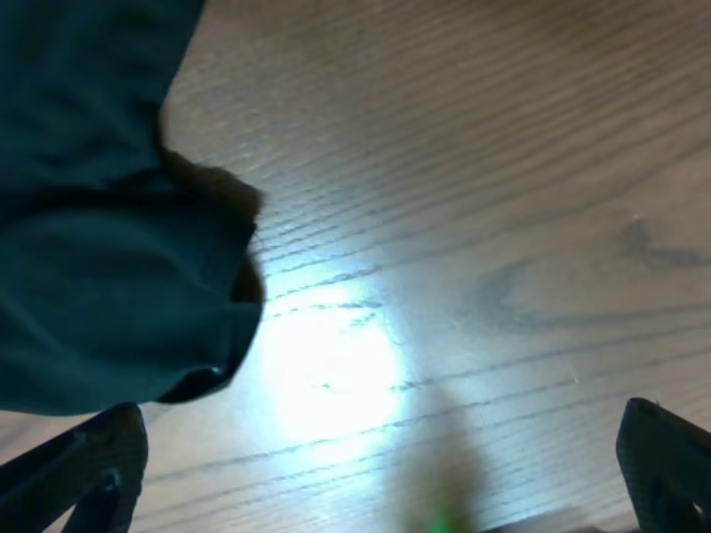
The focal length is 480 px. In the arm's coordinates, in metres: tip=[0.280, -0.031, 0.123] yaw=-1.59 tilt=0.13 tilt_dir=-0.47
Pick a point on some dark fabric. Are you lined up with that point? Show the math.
Dark fabric: pixel (77, 259)
Going straight down, the gripper lands at: (363, 249)
Gap right in the picture ≈ -0.128 m
Gap up in the picture ≈ -0.002 m
Picture right, in the arm's axes = (cos(yaw), sin(yaw)) = (cos(-1.59), sin(-1.59)) = (-0.019, -1.000)
Picture up, in the arm's axes = (-sin(yaw), cos(yaw)) = (1.000, -0.019)
Move = gap right × picture right + gap up × picture up = -0.128 × (-0.019, -1.000) + (-0.002) × (1.000, -0.019) = (0.000, 0.128) m
Goal = tip + move = (0.280, -0.031) + (0.000, 0.128) = (0.280, 0.097) m
Distance to move = √(0.000² + 0.128²) = 0.128 m
Lined up (within 0.02 m)? 0.128 ≥ 0.02, so no
